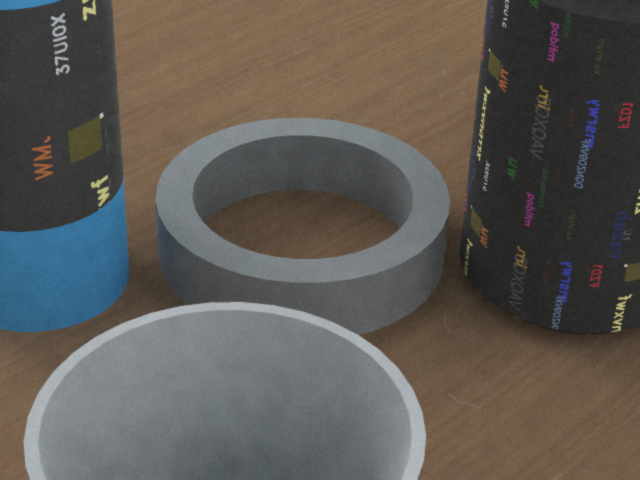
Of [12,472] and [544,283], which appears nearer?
[12,472]

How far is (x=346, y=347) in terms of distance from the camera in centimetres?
32.0

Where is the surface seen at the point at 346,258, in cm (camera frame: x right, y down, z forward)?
(0.9, 0.6, 44.5)

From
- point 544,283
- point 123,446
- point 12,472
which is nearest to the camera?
point 123,446

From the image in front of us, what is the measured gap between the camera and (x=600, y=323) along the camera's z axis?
444 mm

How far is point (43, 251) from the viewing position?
43.0 centimetres

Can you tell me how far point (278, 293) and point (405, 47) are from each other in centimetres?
21.1

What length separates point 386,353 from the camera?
0.444 meters

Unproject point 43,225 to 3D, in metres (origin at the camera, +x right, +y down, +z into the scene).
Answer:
(-0.085, -0.004, 0.425)

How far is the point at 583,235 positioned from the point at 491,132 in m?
0.043

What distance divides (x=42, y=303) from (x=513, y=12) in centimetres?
17.4

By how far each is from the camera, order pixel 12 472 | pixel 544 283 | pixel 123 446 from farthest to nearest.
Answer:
pixel 544 283
pixel 12 472
pixel 123 446

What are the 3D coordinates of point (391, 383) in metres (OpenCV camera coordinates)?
(0.016, 0.032, 0.309)

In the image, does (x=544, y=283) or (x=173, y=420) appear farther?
(x=544, y=283)

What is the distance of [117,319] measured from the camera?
17.89 inches

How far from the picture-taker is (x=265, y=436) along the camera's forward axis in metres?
0.342

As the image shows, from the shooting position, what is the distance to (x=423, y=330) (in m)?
0.454

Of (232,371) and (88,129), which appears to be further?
(88,129)

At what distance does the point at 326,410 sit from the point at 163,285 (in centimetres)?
15.2

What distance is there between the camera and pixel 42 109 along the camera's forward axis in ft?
1.318

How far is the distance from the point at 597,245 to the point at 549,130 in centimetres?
4.2

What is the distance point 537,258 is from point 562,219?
1.8 centimetres

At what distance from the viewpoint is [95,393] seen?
31.7 cm
